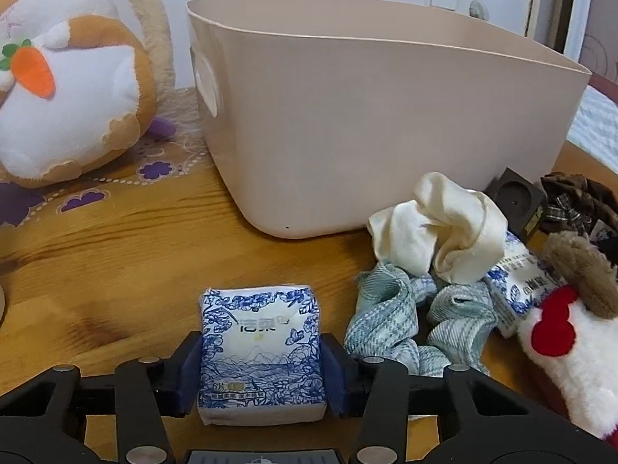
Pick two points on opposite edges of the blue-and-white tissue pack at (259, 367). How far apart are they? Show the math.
Actual span ≈ 5.0 cm
Opposite edges: (255, 287), (263, 425)
Span in pixels = sqrt((263 - 255)^2 + (425 - 287)^2) = 138 px
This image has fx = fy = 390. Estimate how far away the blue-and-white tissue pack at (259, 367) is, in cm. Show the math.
Distance from the camera = focal length * actual span / span in pixels = 390 * 5.0 / 138 = 14.1 cm
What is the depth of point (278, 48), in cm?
14.0
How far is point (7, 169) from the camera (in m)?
0.232
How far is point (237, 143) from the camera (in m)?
0.191
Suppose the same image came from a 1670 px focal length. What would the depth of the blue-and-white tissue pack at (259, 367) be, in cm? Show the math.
Distance from the camera = focal length * actual span / span in pixels = 1670 * 5.0 / 138 = 60.5 cm
